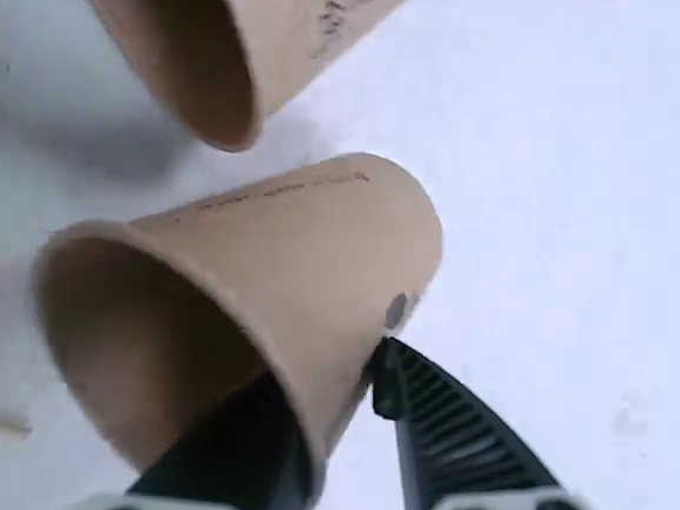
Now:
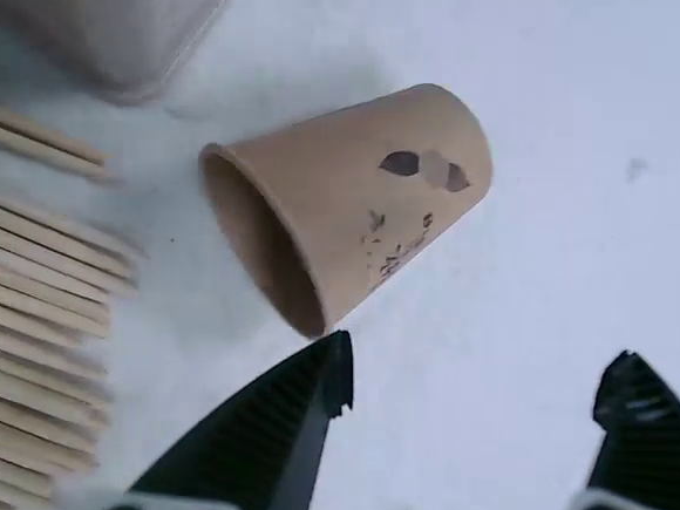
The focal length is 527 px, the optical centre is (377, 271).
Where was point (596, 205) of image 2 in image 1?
[583, 10]
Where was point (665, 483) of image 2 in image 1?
on the gripper
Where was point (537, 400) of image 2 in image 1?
[539, 241]
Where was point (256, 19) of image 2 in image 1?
out of view
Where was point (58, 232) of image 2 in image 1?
out of view
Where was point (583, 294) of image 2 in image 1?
[578, 117]
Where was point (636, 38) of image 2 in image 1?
out of view
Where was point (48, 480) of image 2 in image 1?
out of view
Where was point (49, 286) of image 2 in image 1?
out of view
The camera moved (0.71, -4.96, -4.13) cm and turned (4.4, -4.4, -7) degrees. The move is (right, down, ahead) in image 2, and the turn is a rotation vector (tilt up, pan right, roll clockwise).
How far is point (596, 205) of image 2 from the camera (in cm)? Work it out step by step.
In image 1: (583, 10)
Lens distortion: small
With the camera's turn undone = (583, 10) rotated by (-4.4, 4.4, 7) degrees = (652, 80)
Parallax in y = 80 - 205 = -125 px
Pixels from centre = 80 - 271 = -191 px
Depth = (focal length * move down - pixels from centre * move ahead) / parallax = (527 * (-4.96) - (-191) * (-4.13)) / (-125) = (-2613.92 - 788.83) / (-125) = -3402.75 / (-125) = 27.2 cm
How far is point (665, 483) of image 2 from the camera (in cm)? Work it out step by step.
In image 1: it moves with the camera, so can't triangulate
Depth by eye ~ 8.3 cm
